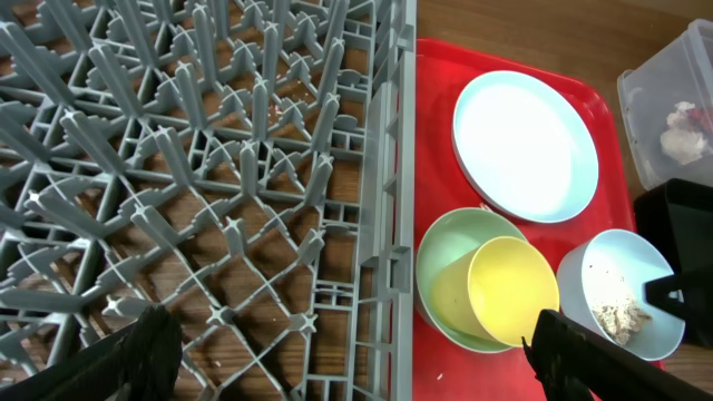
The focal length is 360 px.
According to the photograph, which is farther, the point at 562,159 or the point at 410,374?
the point at 562,159

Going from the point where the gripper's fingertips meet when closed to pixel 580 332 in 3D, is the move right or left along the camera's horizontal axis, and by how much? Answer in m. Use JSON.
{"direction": "right", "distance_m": 0.049}

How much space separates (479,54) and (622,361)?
1.421ft

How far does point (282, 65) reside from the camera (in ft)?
1.19

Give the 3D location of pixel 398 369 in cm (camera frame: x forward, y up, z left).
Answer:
(20.6, -9.6, -2.3)

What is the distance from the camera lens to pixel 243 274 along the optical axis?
0.965 feet

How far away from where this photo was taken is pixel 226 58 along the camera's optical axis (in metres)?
0.35

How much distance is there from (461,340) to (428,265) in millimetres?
73

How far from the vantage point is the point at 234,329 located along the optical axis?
0.893ft

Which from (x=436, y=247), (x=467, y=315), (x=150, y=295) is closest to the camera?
(x=467, y=315)

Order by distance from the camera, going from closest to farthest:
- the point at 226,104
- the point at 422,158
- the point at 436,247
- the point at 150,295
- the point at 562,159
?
1. the point at 150,295
2. the point at 226,104
3. the point at 436,247
4. the point at 422,158
5. the point at 562,159

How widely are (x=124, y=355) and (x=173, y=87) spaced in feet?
0.94

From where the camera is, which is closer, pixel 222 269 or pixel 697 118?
pixel 222 269

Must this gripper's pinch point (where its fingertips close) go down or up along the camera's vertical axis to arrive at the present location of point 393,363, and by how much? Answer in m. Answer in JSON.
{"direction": "down", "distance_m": 0.061}

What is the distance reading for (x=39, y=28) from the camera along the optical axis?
1.007ft

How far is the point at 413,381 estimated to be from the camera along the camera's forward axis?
11.90 inches

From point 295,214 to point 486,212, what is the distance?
16.8 cm

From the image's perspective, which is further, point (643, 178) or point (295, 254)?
point (643, 178)

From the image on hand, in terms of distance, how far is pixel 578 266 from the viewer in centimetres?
34.0

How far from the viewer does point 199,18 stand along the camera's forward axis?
10.47 inches

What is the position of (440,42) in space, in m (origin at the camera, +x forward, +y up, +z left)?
(0.421, 0.186, -0.097)

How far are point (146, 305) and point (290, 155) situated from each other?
158 millimetres

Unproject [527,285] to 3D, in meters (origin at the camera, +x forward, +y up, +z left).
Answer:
(0.283, -0.066, -0.134)

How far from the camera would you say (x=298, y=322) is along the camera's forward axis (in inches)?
10.64

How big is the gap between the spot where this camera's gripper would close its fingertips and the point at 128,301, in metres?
0.20

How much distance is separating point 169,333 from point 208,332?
201 mm

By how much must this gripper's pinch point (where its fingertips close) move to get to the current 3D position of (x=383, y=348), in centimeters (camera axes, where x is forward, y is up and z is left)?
(13.7, -6.1, -1.8)
